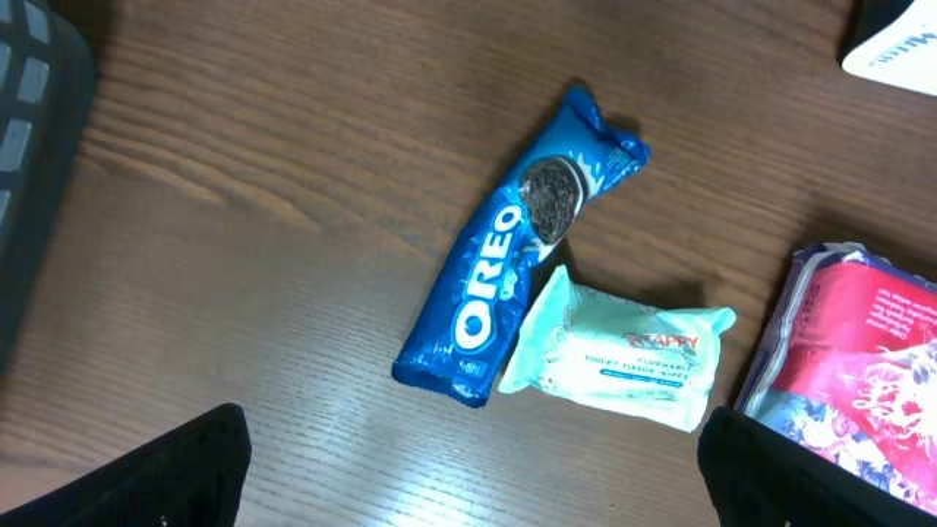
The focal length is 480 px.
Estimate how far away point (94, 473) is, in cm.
6.7
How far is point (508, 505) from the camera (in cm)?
30.5
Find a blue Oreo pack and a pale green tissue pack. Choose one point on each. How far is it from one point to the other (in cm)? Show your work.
Blue Oreo pack: pixel (580, 158), depth ≈ 26.1 cm
Pale green tissue pack: pixel (612, 353), depth ≈ 26.1 cm
Difference in the image plane ≈ 10.8 cm
Depth difference = 26.1 − 26.1 = 0.0 cm
Total distance = √(difference in the image plane² + depth difference²) = √(10.8² + 0.0²) = 10.8 cm
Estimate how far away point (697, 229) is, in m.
0.295
